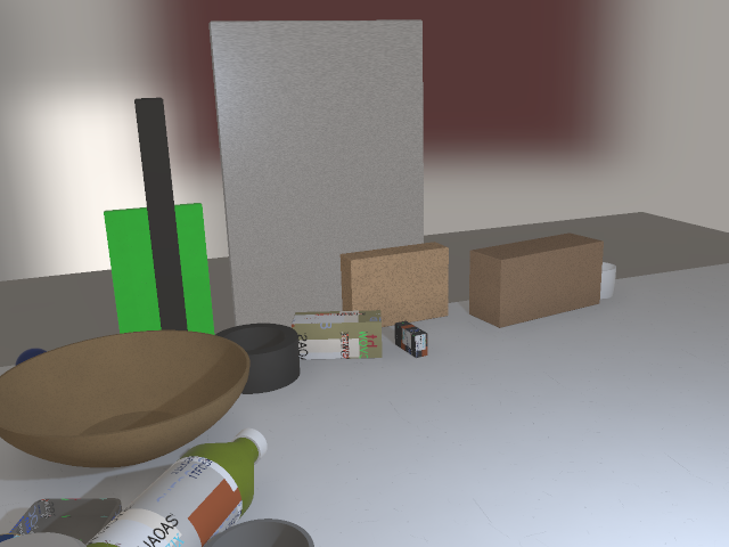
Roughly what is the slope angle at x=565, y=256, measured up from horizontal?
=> 90 degrees.
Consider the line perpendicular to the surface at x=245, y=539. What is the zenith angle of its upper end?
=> 86 degrees.
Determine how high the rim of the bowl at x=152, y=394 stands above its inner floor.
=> 0.068 m.
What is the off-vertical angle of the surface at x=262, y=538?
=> 4 degrees.
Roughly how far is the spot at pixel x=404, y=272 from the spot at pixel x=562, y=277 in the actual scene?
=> 0.232 m.
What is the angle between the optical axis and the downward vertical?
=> 74 degrees.
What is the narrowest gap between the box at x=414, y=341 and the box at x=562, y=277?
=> 0.137 m.
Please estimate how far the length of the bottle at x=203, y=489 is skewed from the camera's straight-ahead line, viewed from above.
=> 19 degrees.
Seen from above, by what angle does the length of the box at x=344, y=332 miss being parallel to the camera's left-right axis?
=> 1 degree.
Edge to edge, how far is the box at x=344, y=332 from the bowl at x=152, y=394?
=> 0.119 m.
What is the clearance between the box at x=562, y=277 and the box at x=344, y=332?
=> 0.169 m.
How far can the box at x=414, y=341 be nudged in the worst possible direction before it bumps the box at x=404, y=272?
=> 0.067 m.
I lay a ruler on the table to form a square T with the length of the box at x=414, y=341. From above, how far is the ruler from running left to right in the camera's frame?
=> 26 degrees.
